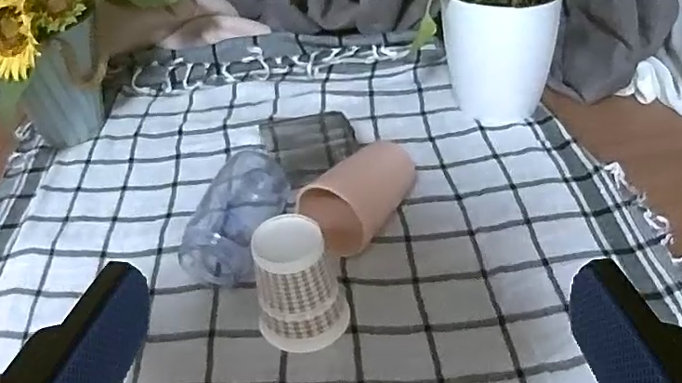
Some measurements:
Of the white plant pot near x=502, y=51 and the checked paper cup near x=301, y=303, which is smaller once you account for perspective?
The checked paper cup

The tan cup near x=362, y=190 is where the white plant pot near x=502, y=51 has to end up. Which way does it move, left or right?
Left

In the wrist camera image, does the checked paper cup near x=301, y=303 need to be moved right or left to be at the white plant pot near x=502, y=51?
Right

Considering only the image's vertical axis, to reach the checked paper cup near x=301, y=303, which way does the white plant pot near x=502, y=51 need to move?
Down

I need the image direction: is the checked paper cup near x=301, y=303 up or down from the tan cup near x=362, y=190 in this shot?
Down

in terms of distance from the camera, is the checked paper cup near x=301, y=303 farther or closer than the white plant pot near x=502, y=51?
Closer

